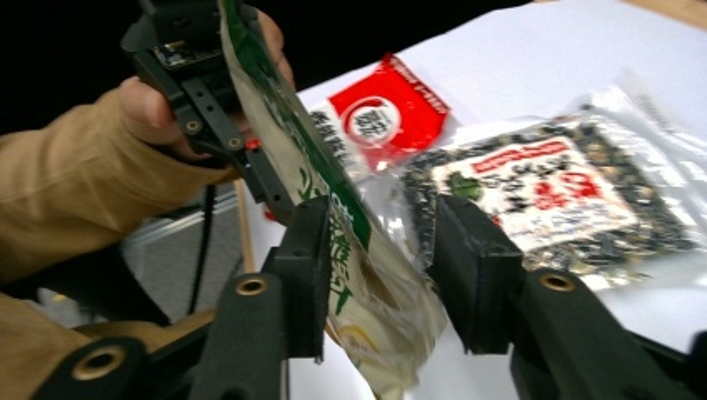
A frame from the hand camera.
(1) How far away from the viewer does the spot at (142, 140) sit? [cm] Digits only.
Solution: 27.1
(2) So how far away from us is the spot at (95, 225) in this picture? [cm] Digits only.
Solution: 33.6
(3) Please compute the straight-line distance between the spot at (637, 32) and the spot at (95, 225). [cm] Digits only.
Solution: 59.0
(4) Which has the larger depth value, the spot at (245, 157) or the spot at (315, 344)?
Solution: spot at (245, 157)
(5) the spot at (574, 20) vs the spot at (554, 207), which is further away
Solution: spot at (574, 20)
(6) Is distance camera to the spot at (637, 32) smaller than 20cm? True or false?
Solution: false
